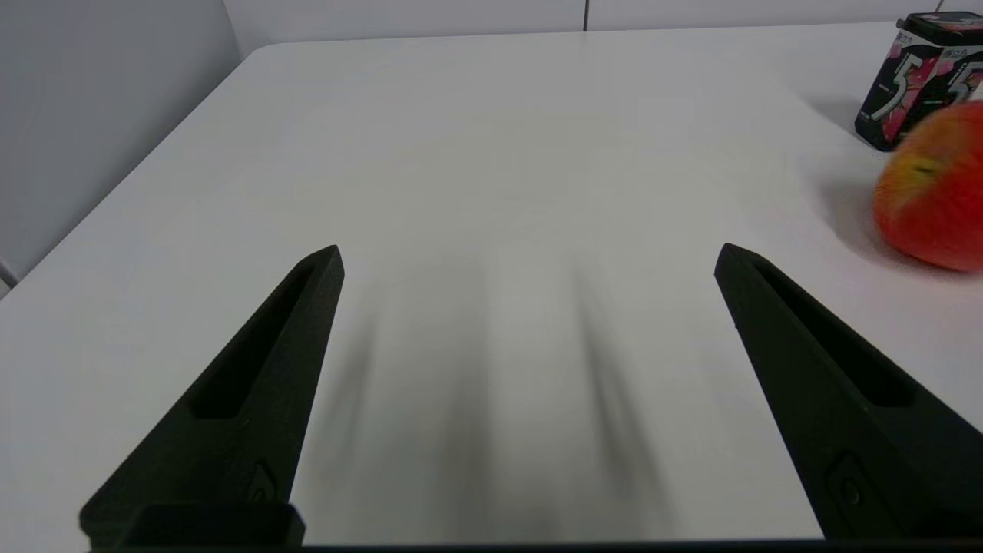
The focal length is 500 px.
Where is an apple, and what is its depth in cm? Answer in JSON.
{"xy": [932, 187], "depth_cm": 23.9}
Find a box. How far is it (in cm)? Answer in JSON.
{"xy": [917, 81], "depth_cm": 32.8}
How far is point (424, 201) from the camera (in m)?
0.328
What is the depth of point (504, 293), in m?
0.262
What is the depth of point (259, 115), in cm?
43.6
